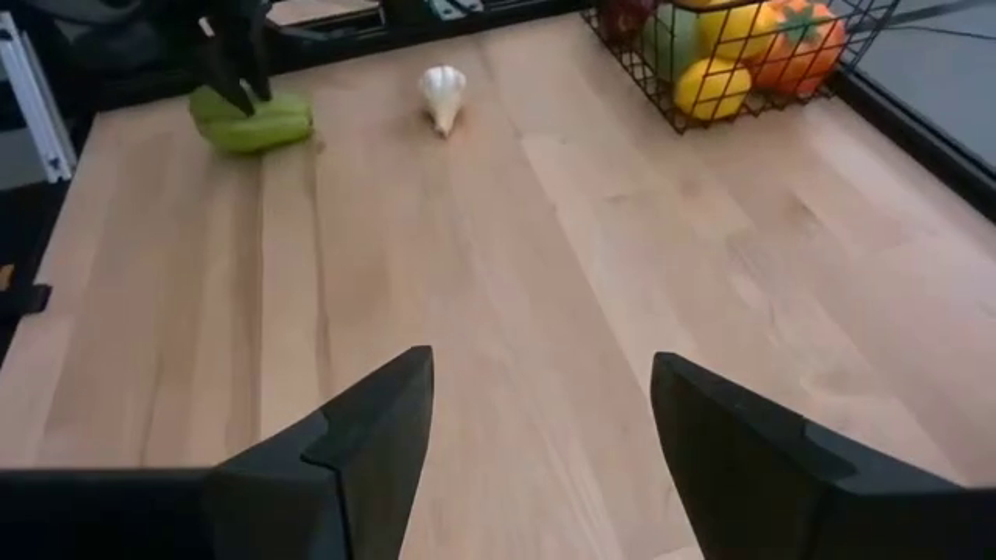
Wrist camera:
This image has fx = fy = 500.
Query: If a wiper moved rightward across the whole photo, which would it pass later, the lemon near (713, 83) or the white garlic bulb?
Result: The lemon
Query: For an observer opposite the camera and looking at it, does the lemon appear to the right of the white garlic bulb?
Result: No
